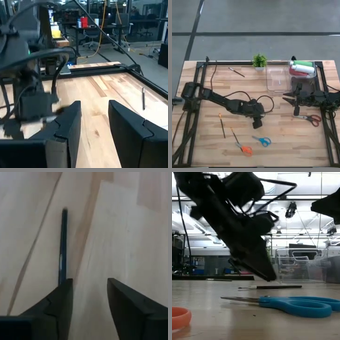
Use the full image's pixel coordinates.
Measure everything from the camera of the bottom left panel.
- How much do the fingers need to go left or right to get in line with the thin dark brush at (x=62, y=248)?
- 0.023 m to the left
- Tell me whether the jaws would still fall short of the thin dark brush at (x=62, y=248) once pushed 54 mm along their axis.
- no
